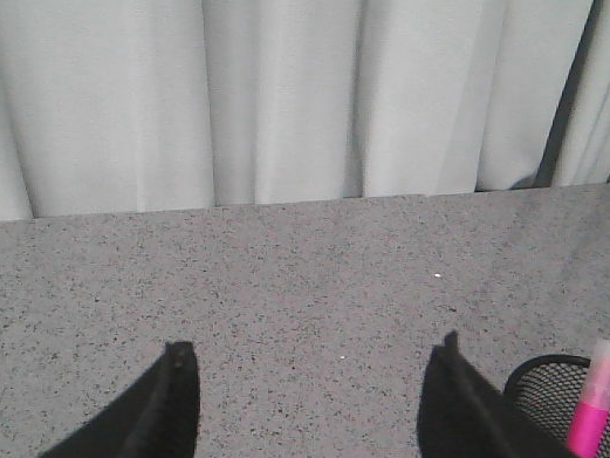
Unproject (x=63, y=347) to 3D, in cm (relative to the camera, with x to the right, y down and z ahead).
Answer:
(-16.5, 8.1, 40.3)

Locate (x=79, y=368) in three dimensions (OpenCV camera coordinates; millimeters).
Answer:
(-150, 93, 391)

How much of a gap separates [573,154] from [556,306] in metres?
0.238

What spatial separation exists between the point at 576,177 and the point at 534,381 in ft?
1.430

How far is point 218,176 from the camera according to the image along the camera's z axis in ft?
1.819

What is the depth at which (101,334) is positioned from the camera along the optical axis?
415 mm

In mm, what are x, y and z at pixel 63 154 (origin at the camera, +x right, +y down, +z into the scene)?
(-210, -65, 509)

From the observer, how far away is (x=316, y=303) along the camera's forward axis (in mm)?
462

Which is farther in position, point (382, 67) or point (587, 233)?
point (587, 233)

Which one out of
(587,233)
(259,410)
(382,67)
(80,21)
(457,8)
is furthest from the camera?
(587,233)

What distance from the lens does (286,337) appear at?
431 mm

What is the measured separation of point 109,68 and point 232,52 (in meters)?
0.100

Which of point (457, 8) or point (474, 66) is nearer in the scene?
point (457, 8)

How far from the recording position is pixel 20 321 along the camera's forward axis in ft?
1.368

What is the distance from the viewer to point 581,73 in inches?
23.74

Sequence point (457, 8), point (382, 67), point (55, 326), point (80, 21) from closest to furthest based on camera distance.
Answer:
point (55, 326) → point (80, 21) → point (457, 8) → point (382, 67)

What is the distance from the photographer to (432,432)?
4.16 inches

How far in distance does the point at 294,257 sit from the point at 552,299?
0.225m

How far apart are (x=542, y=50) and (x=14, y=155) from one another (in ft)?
1.641

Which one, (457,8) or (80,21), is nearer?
(80,21)

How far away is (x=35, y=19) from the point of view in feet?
1.448

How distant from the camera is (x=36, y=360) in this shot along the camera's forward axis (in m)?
0.393

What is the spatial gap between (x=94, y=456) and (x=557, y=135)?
67.6 cm
